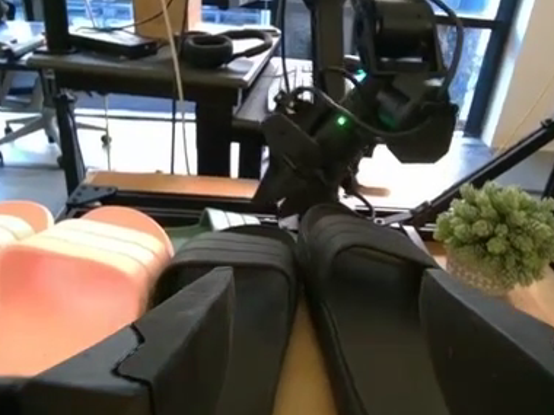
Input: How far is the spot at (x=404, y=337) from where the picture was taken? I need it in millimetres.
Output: 295 millimetres.
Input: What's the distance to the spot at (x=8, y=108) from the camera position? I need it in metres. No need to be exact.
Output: 2.45 metres.
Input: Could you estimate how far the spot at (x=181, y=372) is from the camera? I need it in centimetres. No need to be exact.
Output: 7 centimetres.
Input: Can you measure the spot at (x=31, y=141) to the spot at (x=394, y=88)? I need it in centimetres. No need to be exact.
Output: 310 centimetres.
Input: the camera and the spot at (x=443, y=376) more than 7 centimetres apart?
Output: Yes.
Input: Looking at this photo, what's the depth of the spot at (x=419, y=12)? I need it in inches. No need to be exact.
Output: 18 inches.
